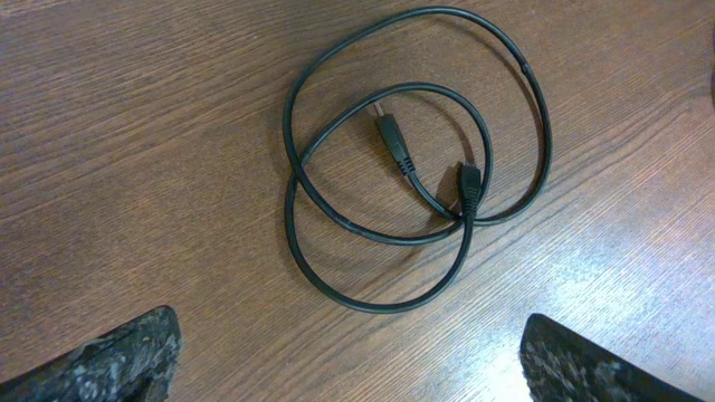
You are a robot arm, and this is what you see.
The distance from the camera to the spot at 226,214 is 218 millimeters.
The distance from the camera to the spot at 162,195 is 211 millimeters.
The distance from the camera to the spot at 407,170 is 246 millimeters.
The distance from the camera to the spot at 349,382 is 221 millimeters.
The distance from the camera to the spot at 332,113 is 250 millimeters.
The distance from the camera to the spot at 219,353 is 204 millimeters.
